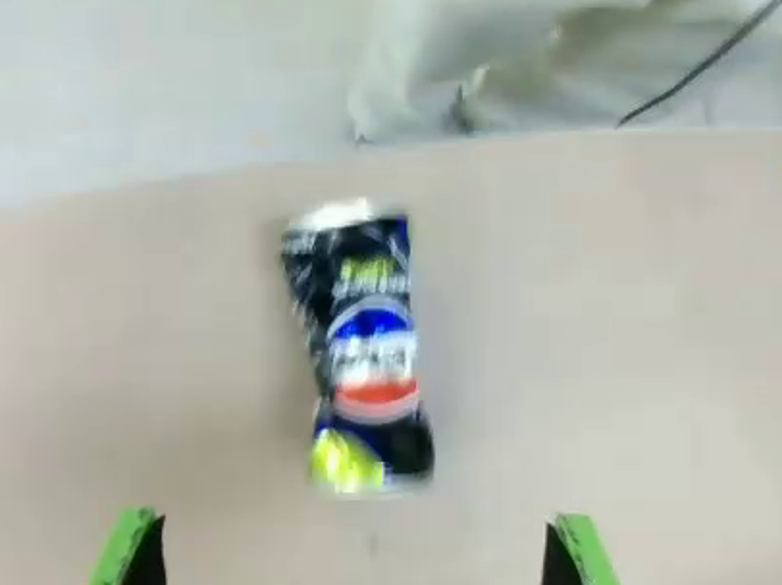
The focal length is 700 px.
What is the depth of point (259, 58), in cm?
110.7
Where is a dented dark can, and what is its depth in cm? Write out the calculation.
Pixel: (361, 355)
Endpoints: (340, 203), (378, 489)
Apparent size = sqrt((378 - 340)^2 + (489 - 203)^2) = 289 px
Physical size: about 10.8 cm
Depth = focal length * physical size / apparent size = 700 * 10.8 / 289 = 26.2 cm
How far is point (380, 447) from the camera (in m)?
0.257
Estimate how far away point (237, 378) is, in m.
0.300
